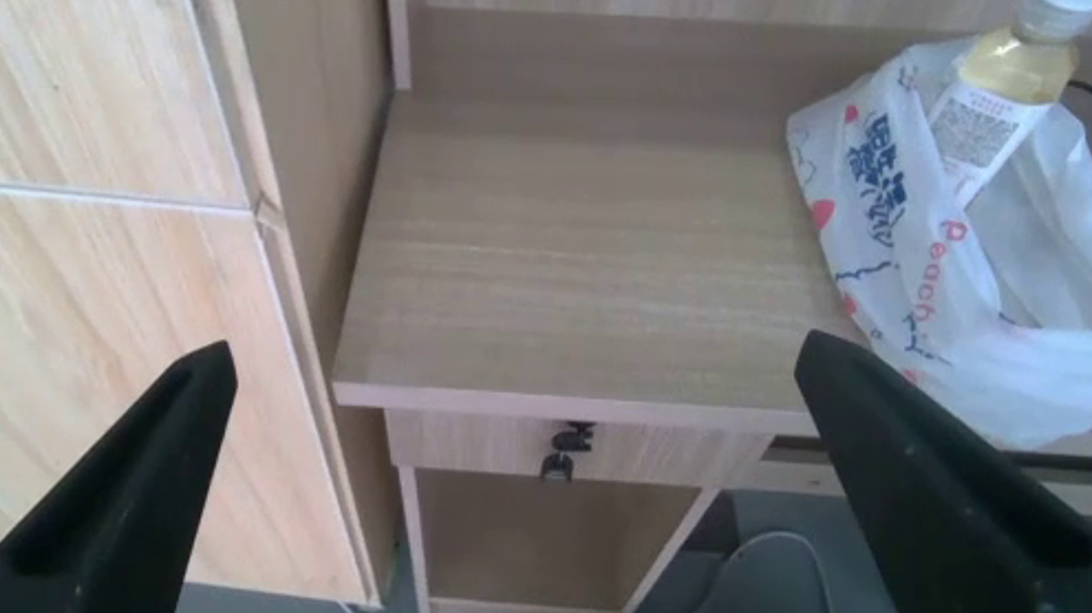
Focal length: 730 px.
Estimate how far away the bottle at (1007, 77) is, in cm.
46.9
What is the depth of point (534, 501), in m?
1.095
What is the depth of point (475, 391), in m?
0.491
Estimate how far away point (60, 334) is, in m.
0.568
